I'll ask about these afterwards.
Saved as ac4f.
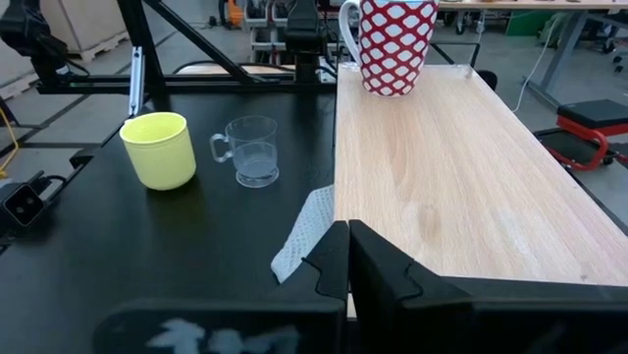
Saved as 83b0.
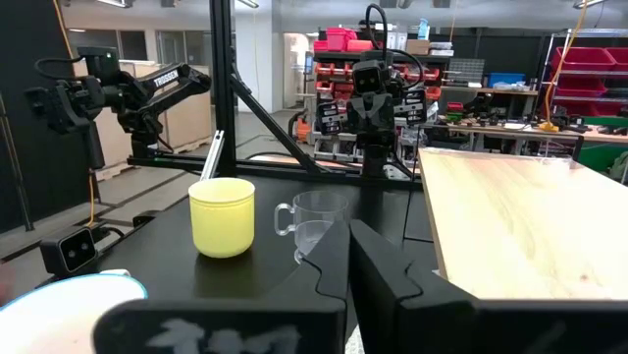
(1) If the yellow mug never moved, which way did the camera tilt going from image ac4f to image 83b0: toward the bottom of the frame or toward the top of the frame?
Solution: Toward the top of the frame
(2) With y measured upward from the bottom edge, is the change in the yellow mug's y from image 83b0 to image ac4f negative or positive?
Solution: Positive
